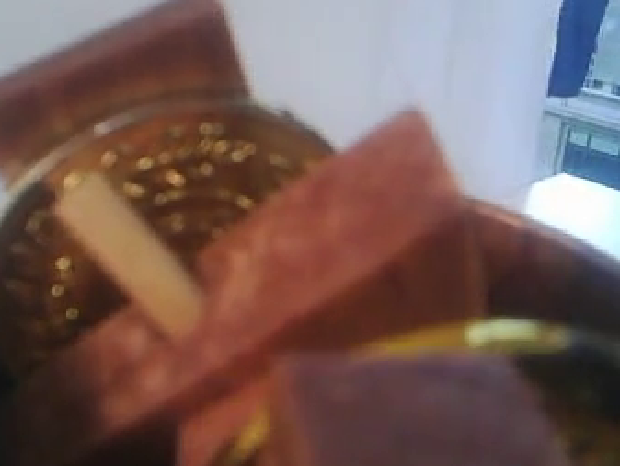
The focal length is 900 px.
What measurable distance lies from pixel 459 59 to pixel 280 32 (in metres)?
0.205

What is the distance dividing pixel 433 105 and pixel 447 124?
3.2 cm

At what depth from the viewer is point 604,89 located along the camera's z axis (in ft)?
8.109

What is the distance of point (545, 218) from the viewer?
0.815m

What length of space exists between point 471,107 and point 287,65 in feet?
0.749

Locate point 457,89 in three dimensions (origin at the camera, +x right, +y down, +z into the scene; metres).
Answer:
(0.122, -0.119, 0.762)

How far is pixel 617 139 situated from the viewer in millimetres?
2441

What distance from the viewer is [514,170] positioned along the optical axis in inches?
34.11

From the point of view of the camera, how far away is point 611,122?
96.17 inches

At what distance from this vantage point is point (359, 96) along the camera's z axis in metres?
0.679

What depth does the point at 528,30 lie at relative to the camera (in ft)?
2.647

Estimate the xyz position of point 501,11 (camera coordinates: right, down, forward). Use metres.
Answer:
(0.159, -0.184, 0.769)

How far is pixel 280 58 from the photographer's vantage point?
23.97 inches

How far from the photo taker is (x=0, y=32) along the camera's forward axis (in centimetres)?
46.6

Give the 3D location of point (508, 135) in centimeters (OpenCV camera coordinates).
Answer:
(18.1, -8.9, 83.9)
